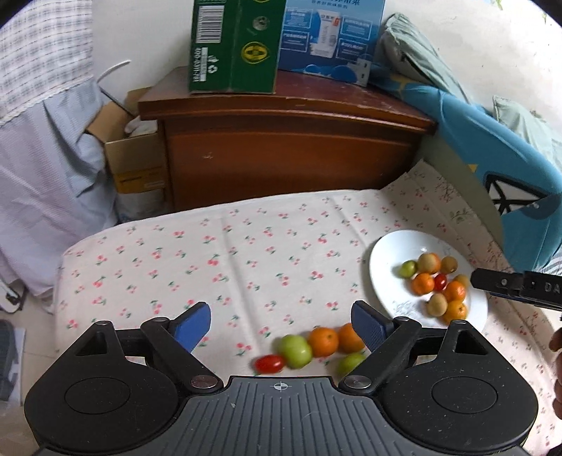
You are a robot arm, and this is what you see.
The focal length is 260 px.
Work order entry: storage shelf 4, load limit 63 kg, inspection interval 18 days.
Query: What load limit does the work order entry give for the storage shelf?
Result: 63 kg
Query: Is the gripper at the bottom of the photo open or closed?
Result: Open
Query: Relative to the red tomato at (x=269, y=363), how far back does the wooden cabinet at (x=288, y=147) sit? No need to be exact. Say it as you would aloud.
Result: sixteen centimetres
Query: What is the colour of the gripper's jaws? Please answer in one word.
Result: Black
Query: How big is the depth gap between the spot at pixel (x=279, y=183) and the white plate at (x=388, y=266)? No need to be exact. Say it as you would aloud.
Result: nine centimetres
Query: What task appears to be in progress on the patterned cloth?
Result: Moving fruit onto a plate
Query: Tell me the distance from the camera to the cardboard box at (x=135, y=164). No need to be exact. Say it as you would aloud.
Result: forty-six centimetres
